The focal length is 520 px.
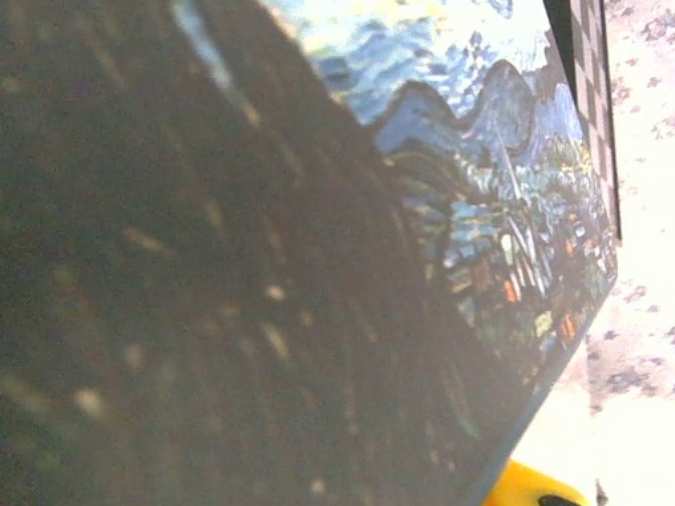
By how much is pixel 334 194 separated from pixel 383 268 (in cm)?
1.1

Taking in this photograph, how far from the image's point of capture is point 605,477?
0.583m

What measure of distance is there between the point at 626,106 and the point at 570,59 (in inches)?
9.05

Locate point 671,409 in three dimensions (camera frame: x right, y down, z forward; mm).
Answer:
(344, 161, 546)

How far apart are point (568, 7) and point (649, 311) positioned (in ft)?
1.098

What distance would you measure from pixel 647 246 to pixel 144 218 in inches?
24.31

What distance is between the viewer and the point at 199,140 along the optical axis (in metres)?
0.046

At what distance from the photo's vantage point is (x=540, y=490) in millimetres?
65

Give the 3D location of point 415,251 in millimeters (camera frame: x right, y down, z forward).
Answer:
(10, 0, 67)

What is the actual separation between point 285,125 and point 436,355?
0.034 m

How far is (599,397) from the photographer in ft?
1.908

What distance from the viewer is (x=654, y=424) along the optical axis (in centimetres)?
55.5

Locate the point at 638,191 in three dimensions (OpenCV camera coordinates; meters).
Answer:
(0.320, -0.065, 0.561)

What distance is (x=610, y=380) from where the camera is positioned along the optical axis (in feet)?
1.889

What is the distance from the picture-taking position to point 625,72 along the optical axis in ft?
1.867

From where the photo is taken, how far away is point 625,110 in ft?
1.865

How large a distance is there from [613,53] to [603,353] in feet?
1.078

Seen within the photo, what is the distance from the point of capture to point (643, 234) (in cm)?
55.8
